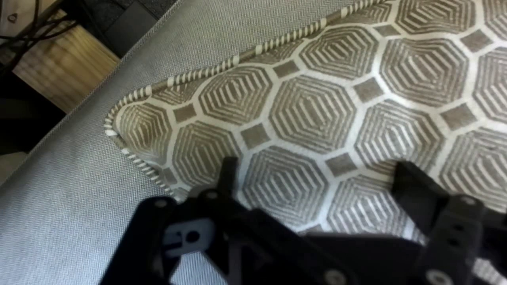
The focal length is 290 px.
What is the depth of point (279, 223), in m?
0.092
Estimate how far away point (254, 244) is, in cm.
8.5
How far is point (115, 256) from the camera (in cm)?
8.4
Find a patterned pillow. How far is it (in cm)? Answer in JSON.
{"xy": [372, 90], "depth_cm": 16.3}
